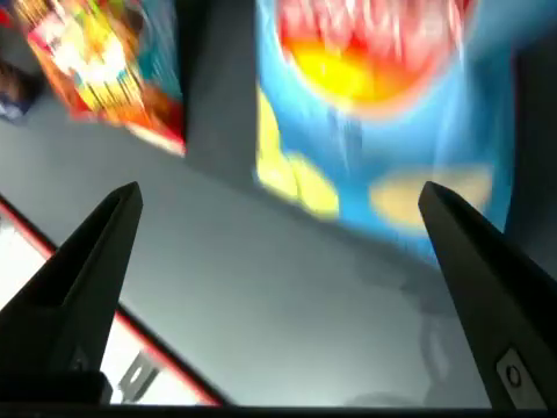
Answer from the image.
Where along the depth axis is the spot at 460,367, counting from the camera (cm)?
21.2

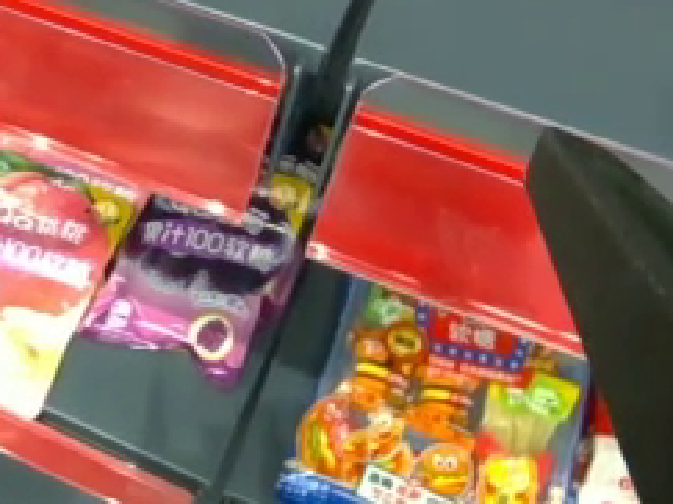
Where along the depth axis is the spot at 571,15, counting from the camera (cm)?
21.8

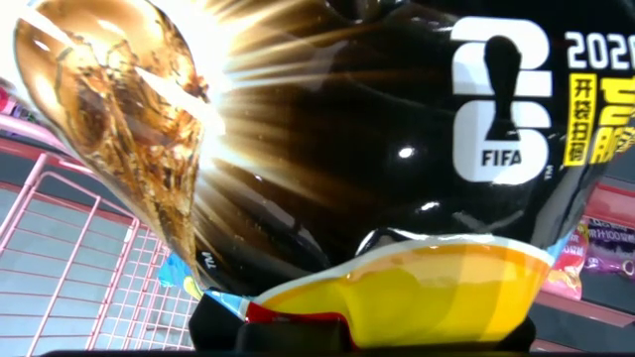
Where along the depth axis is the spot at 609,212, counting from the camera (cm)?
34.8

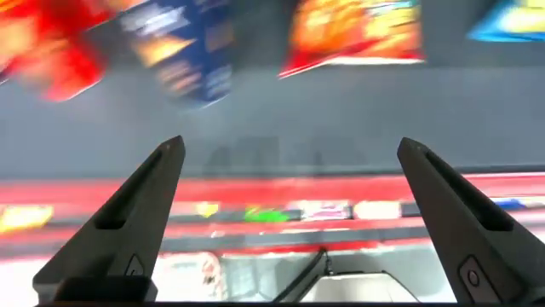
Where along the depth axis is the spot at 478,273, counting from the camera (cm)?
7.8

